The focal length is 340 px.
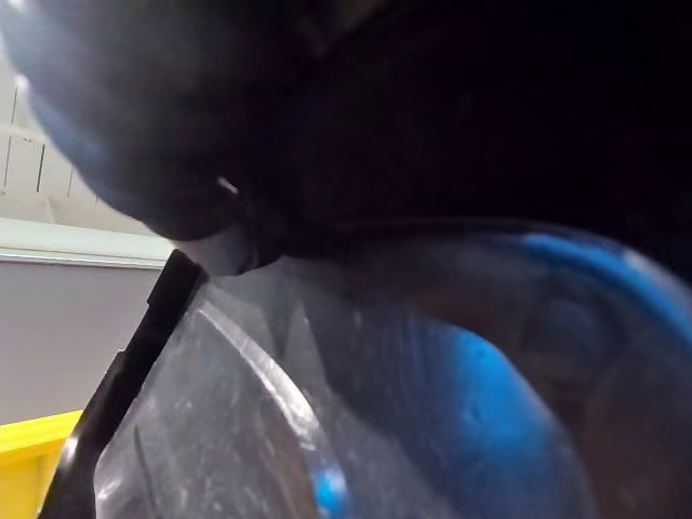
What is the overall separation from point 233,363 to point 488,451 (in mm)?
81

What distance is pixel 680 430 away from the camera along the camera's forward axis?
0.062 m

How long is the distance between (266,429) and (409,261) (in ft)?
0.210

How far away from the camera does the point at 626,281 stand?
69 mm

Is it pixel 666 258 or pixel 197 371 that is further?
pixel 197 371

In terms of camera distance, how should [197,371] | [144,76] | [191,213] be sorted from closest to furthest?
[144,76], [191,213], [197,371]

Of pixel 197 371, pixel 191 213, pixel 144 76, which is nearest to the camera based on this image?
pixel 144 76

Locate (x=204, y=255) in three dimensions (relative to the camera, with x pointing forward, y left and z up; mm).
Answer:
(115, 42, 7)

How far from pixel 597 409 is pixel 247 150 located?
3.74 inches

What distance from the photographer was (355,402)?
9.1 centimetres

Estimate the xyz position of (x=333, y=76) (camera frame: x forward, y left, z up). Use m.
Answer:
(0.072, -0.001, 0.042)

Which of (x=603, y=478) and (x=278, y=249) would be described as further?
(x=278, y=249)

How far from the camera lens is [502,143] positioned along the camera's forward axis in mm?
76

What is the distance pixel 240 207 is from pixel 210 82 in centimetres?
3.7

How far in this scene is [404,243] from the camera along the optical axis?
89 millimetres

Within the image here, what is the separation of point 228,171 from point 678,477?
122 millimetres

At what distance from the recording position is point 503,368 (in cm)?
7.7

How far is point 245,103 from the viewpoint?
2.80 inches

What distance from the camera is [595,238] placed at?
71 millimetres

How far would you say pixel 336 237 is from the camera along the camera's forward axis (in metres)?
0.100

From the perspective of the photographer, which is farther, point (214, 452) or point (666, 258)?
point (214, 452)

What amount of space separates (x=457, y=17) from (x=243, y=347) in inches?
4.26

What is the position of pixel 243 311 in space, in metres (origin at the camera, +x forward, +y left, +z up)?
(0.125, 0.032, -0.014)
